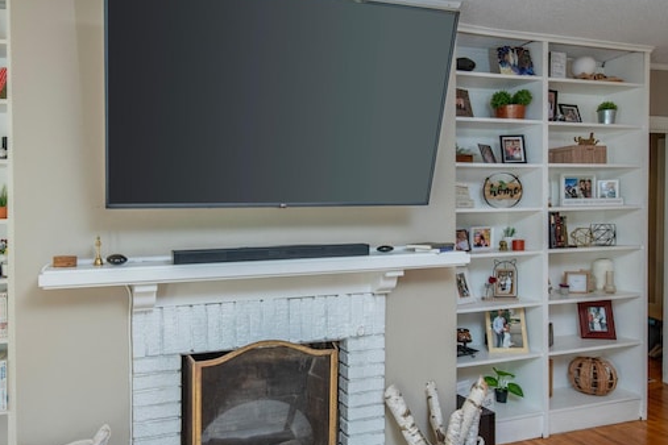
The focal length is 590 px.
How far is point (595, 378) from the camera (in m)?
3.748
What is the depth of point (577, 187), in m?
3.872
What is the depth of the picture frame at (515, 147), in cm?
355.1
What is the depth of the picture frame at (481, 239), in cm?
356.5
